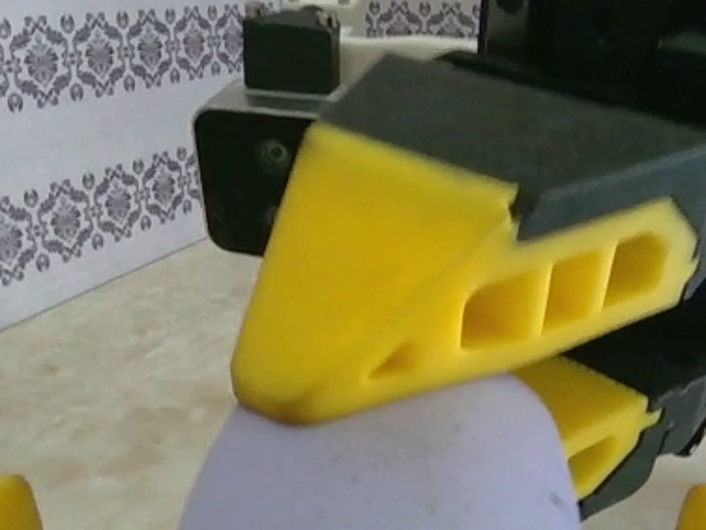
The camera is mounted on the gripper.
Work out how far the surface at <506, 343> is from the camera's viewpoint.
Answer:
Roughly 95 millimeters.
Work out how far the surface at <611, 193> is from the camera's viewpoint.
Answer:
Roughly 89 millimeters.
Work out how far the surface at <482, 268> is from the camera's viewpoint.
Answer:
Roughly 84 millimeters.
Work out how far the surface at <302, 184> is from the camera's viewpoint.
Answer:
Roughly 95 millimeters.
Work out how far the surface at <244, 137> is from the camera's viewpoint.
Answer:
Roughly 182 millimeters.
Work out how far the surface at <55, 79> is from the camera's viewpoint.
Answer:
Roughly 594 millimeters.
